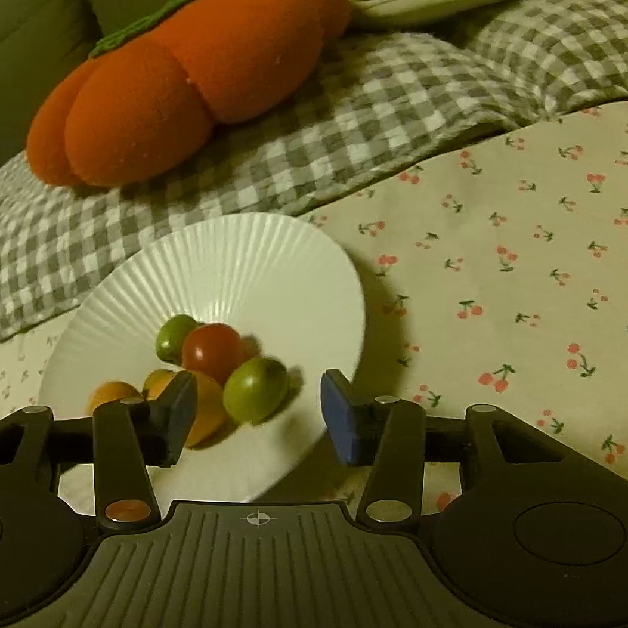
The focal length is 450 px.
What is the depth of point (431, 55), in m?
0.348
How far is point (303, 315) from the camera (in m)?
0.243
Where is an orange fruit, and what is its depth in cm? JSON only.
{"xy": [210, 412], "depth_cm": 21.2}
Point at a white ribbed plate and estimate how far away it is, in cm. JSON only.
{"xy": [270, 277], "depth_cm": 27.3}
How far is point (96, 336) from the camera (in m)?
0.296
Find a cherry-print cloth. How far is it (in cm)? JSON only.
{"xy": [548, 272], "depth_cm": 20.7}
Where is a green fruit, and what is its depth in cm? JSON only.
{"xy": [257, 387], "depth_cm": 20.6}
